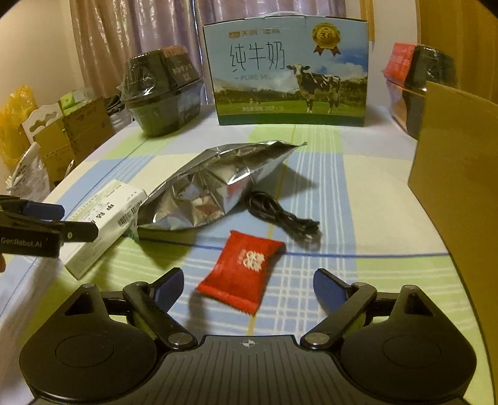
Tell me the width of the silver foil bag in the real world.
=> 5.9 cm
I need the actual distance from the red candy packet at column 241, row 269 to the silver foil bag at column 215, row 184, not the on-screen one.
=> 8.1 cm
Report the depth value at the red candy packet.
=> 16.3 cm
